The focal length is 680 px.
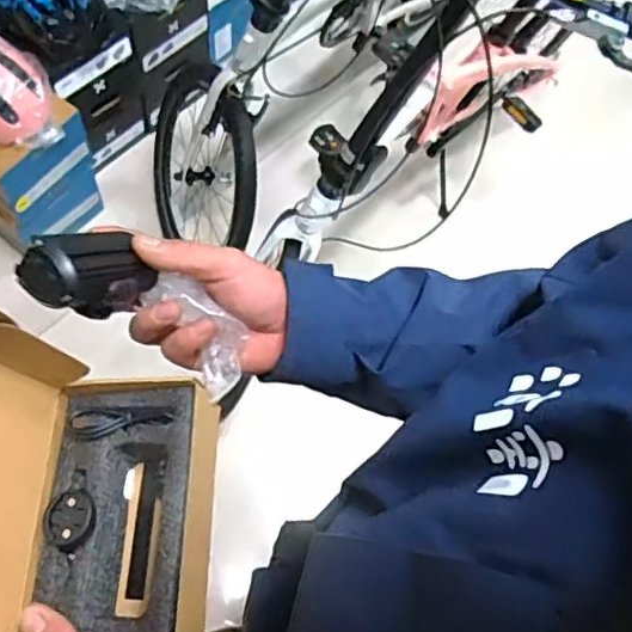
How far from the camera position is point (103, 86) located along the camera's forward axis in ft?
4.99

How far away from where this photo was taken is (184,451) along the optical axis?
424 mm

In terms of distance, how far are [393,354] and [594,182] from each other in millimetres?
1739

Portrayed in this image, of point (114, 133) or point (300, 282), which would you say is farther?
point (114, 133)

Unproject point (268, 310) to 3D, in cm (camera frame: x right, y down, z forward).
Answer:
(-3.3, -0.4, 46.2)

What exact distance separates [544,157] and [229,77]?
3.192ft

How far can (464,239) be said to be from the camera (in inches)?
81.27

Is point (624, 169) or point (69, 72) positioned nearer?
point (69, 72)

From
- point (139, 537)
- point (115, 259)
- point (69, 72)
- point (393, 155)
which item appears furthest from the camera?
point (393, 155)

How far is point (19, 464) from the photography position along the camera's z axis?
0.39 metres

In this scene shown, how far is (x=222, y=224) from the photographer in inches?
60.43

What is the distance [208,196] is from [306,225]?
1.445 ft

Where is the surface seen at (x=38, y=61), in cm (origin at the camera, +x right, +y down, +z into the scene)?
(-56.8, -52.2, 134.5)

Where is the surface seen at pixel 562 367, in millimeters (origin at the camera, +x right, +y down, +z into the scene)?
(103, 22, 304)

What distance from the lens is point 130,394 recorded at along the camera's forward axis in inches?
17.74

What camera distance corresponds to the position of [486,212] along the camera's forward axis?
2023mm

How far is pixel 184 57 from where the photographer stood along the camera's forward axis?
1.65 metres

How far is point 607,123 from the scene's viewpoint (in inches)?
73.06

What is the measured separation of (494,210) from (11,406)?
70.82 inches

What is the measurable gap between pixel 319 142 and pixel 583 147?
2.427 feet

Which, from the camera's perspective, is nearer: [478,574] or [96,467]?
[478,574]

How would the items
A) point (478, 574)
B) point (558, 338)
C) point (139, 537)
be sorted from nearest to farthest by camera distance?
1. point (478, 574)
2. point (558, 338)
3. point (139, 537)

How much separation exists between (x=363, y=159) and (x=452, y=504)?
31.42 inches
